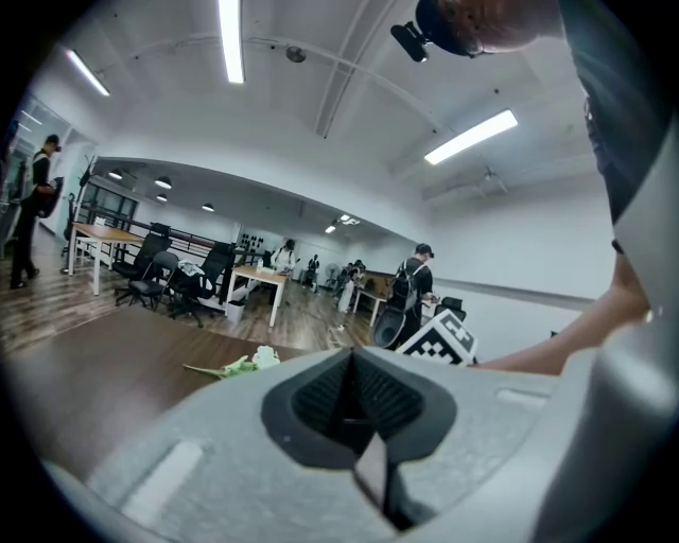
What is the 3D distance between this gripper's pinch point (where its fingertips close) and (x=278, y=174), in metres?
2.841

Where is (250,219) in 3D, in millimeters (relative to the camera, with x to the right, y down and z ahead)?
(-2887, -1558, 4374)

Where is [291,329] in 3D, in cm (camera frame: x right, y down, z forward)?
(-86.0, 95.5, 239.5)

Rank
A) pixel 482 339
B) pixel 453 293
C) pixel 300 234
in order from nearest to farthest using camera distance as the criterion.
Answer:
pixel 482 339, pixel 453 293, pixel 300 234

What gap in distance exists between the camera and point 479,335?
78.30 inches

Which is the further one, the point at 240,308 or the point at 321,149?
the point at 321,149

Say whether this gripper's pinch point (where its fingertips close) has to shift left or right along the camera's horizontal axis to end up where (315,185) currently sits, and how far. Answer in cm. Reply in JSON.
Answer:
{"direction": "left", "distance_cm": 49.3}

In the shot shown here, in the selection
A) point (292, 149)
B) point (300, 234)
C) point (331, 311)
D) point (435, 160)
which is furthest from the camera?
point (300, 234)

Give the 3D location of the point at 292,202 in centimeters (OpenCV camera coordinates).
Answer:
(-169.3, -217.3, 476.5)

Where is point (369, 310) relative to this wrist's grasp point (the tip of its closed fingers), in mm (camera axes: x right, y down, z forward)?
(803, 1288, 5039)

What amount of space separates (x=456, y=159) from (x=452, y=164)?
0.490ft

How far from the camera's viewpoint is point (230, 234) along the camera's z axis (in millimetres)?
4343

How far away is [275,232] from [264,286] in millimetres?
1707

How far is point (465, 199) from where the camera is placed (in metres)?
2.561

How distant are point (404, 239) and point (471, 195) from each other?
1581mm

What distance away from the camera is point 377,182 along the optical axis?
2787 mm

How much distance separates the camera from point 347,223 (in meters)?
4.802

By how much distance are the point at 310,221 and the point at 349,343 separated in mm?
3995

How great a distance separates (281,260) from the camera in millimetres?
3254

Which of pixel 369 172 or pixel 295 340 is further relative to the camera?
pixel 369 172

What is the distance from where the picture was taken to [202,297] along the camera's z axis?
164.7 cm

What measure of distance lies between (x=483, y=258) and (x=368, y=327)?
8.824ft

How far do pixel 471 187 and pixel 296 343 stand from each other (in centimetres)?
365.4

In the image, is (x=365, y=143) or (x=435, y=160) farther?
(x=365, y=143)

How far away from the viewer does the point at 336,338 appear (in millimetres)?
2504

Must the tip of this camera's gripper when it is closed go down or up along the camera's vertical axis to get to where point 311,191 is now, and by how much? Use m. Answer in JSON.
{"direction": "up", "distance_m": 1.326}

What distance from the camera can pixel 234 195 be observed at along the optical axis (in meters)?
4.110
